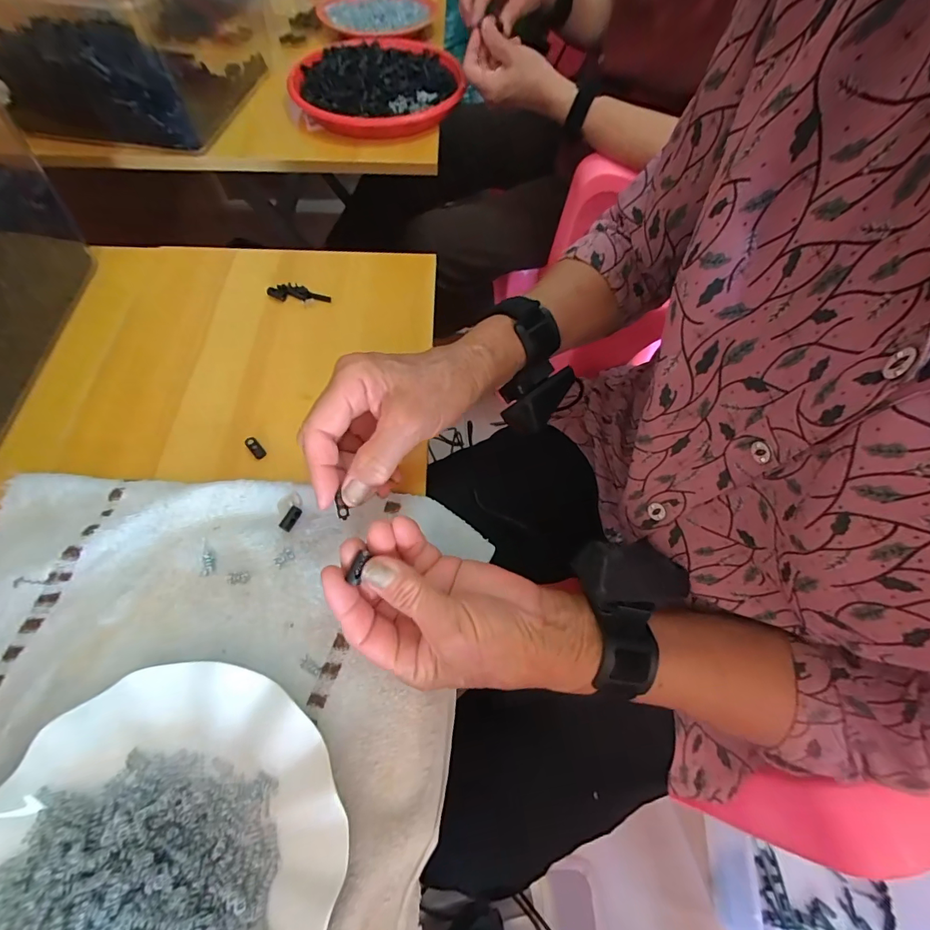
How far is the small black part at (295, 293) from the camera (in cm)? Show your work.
Endpoints: (266, 293), (329, 296)
Real size ≈ 6.3 cm
Size in the image = sqrt((329 - 266)^2 + (296 - 293)^2) = 63 px
Focal length ≈ 440 px
Distance from the camera = focal length * real size / size in the image = 440 * 6.3 / 63 = 44.0 cm
